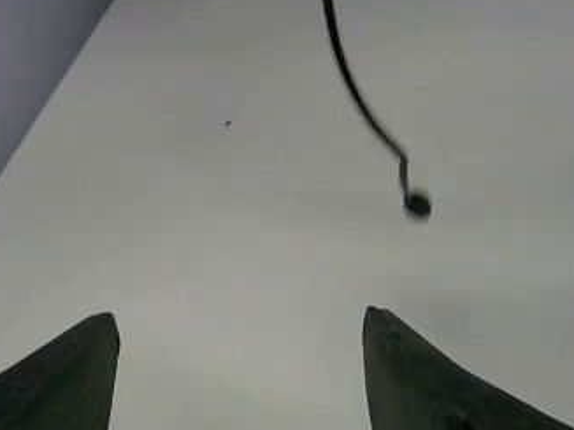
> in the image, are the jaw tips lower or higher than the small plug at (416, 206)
Lower.
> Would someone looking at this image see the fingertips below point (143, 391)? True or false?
False.
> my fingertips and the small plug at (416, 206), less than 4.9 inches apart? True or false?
False.
